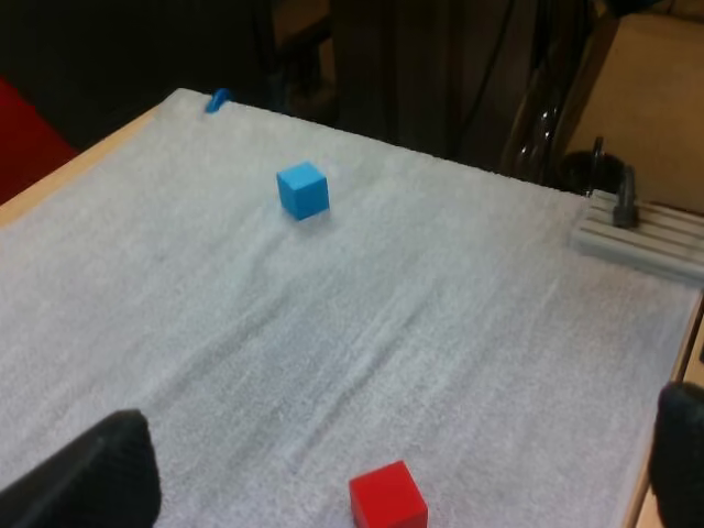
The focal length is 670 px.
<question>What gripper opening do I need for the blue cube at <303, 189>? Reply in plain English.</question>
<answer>Approximately 0.046 metres.</answer>
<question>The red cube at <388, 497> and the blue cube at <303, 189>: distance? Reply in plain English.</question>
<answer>About 0.301 metres apart.</answer>
